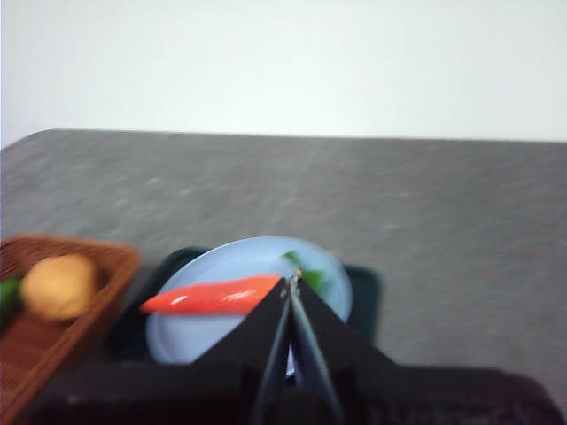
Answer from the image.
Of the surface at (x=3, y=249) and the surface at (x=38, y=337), the surface at (x=3, y=249) is higher.
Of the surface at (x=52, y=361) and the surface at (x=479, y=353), the surface at (x=479, y=353) is lower.
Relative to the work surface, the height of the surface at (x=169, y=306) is 4.5 centimetres.
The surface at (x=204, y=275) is 1.9 centimetres above the work surface.
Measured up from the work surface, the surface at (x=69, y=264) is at 7.5 centimetres.
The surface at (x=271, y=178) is 0.0 centimetres above the work surface.
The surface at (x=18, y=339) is 1.6 centimetres above the work surface.
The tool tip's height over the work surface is 24.1 centimetres.
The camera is 33.5 centimetres above the work surface.
